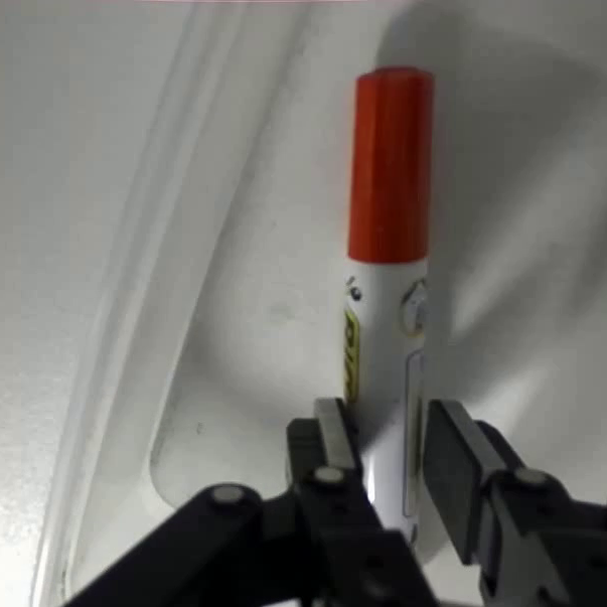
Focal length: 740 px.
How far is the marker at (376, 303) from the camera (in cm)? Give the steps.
Physical size ~ 1.7 cm
Edges: (345, 302), (424, 305)
Size in pixels = sqrt((424 - 345)**2 + (305 - 302)**2) = 79 px
Depth = focal length * physical size / size in pixels = 740 * 1.7 / 79 = 15.9 cm
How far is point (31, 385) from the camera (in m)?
0.19
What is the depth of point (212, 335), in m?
0.18
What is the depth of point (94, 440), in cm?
19.7
